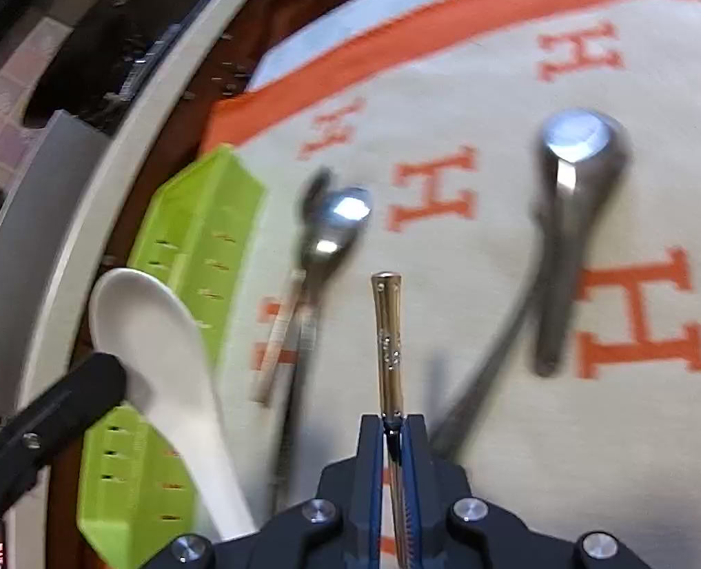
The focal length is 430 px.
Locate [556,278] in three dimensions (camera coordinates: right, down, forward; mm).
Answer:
(71, -3, 134)

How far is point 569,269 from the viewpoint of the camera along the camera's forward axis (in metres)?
0.132

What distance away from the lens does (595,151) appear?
13.2 centimetres

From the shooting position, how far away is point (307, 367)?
21.0 cm

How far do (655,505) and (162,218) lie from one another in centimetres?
39.5

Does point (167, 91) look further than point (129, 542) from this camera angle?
Yes

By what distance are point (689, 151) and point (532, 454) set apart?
137 mm

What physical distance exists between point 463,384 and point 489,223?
0.231 ft

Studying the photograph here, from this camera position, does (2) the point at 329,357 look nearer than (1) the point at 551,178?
No

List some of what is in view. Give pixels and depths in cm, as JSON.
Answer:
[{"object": "slim gold-handled metal spoon", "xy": [389, 339], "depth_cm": 11.7}, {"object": "white ceramic spoon", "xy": [160, 352], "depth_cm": 12.4}]

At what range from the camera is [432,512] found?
74 mm

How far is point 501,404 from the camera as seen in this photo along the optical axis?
5.52 inches

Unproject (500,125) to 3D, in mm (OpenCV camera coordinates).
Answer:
(74, -82, 193)

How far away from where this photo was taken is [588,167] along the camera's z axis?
13.0cm

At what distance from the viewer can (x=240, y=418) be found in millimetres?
230

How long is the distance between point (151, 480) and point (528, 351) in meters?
0.212

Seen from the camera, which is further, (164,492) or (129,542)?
(164,492)

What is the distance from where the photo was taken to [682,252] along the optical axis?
11.5 cm
